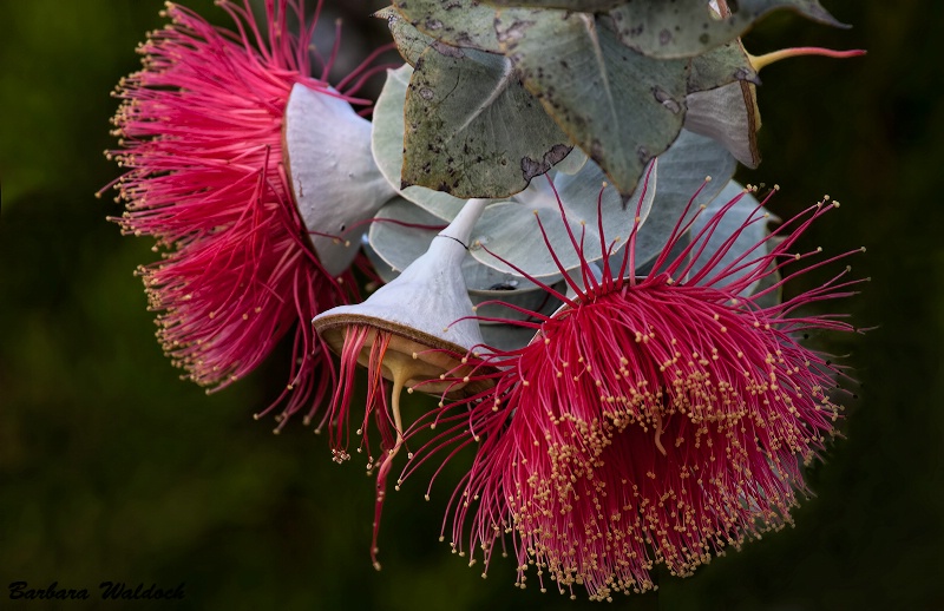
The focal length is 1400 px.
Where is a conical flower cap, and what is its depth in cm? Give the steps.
Pixel: (420, 306)
Edges: (340, 353), (486, 202)
Size in pixels = sqrt((486 - 340)**2 + (353 - 202)**2) = 210 px
Actual size ~ 3.7 cm
Depth = focal length * actual size / size in pixels = 1400 * 3.7 / 210 = 24.7 cm
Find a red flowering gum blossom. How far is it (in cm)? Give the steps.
Pixel: (648, 412)
Edges: (457, 550), (843, 256)
Size in pixels = sqrt((843 - 457)**2 + (550 - 256)**2) = 485 px
Actual size ~ 8.6 cm
Depth = focal length * actual size / size in pixels = 1400 * 8.6 / 485 = 24.8 cm
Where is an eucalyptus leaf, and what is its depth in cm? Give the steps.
Pixel: (597, 87)
Edges: (503, 10), (666, 146)
Size in pixels = sqrt((666 - 503)**2 + (146 - 10)**2) = 212 px
Actual size ~ 3.2 cm
Depth = focal length * actual size / size in pixels = 1400 * 3.2 / 212 = 21.1 cm
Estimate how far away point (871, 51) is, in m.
0.29
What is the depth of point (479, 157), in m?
0.23
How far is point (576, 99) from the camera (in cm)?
20.4
